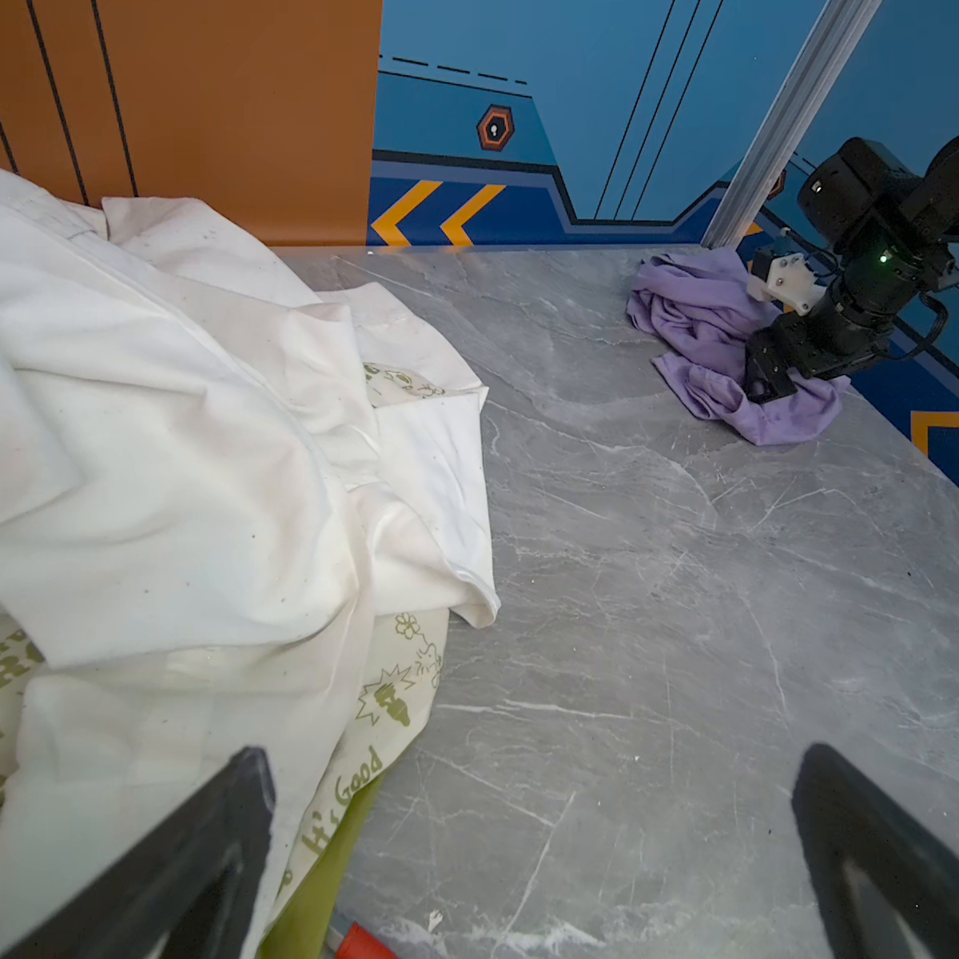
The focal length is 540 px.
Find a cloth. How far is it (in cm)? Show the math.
Position in the image: (694, 304)
Edges: (648, 259), (807, 439)
Size in pixels = √((807 − 648)² + (439 − 259)²) = 240 px
True size ≈ 26.4 cm
Depth = focal length × true size ÷ size in pixels = 540 × 26.4 ÷ 240 = 59.4 cm
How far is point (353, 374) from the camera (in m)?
0.333
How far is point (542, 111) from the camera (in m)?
0.596
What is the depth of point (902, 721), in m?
0.408
